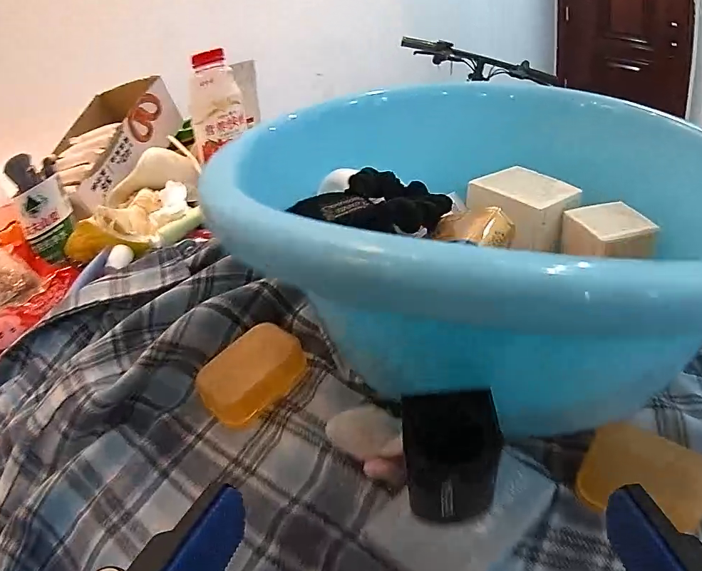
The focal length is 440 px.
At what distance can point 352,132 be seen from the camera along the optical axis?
298 mm

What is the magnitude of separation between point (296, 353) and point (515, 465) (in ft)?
0.42

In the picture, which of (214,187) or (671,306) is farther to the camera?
(214,187)

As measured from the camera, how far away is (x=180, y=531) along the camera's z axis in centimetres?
7.9

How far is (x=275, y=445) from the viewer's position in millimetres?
205

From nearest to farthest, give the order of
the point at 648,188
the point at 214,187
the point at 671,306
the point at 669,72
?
the point at 671,306, the point at 214,187, the point at 648,188, the point at 669,72

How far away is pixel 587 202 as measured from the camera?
28.5cm

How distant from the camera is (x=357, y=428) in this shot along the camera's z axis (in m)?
0.17

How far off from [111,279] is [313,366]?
18.7cm

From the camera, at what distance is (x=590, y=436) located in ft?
0.57

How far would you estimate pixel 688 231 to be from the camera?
0.21 m

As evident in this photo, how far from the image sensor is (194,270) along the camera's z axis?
33.5cm

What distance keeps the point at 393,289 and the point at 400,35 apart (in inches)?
66.78

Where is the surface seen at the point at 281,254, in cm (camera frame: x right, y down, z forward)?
(-1.8, -0.8, 11.2)

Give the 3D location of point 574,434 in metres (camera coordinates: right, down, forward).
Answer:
(0.103, 0.068, 0.176)

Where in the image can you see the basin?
(496, 336)

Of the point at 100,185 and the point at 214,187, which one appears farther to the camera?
the point at 100,185

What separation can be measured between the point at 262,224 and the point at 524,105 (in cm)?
27.4
